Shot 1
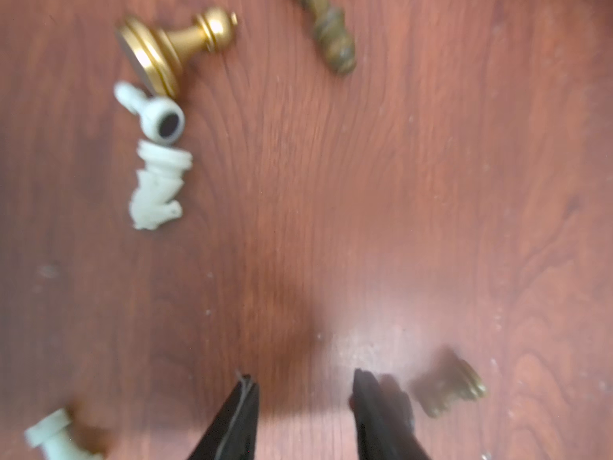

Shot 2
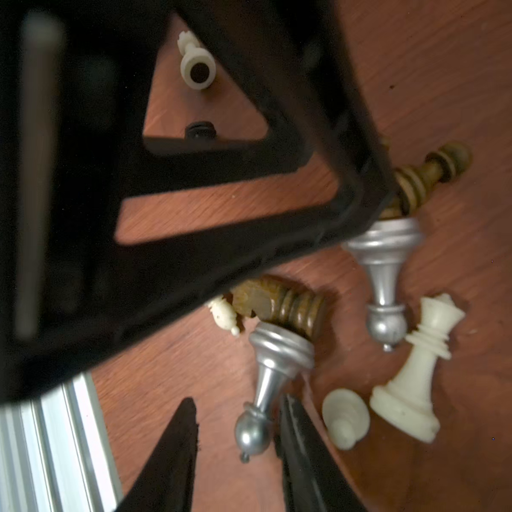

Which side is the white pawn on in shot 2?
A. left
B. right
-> B
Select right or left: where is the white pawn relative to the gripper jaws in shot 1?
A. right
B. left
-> B
